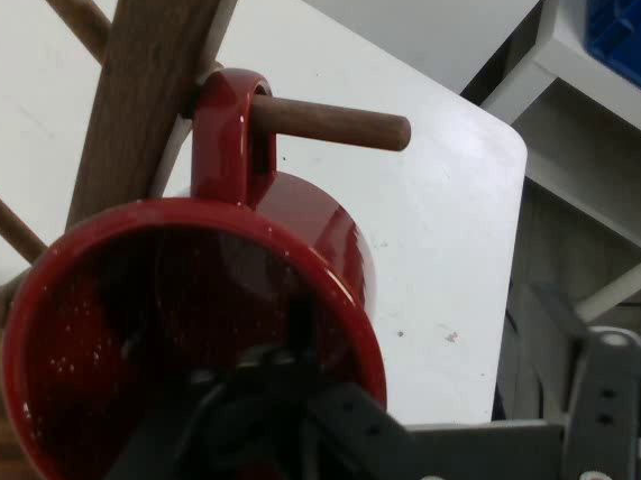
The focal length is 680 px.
dist the red mug at pixel <173, 306> to the surface at <11, 465>	18 centimeters.
dist the surface at <623, 311> to the surface at <602, 38>	70 centimeters.
dist the surface at <65, 374> to the surface at <228, 164>	8 centimeters.
dist the surface at <383, 61> to the surface at <539, 66>	51 centimeters.
farther object (the surface at <228, 164> | the red mug at pixel <173, 306>)	The red mug at pixel <173, 306>.
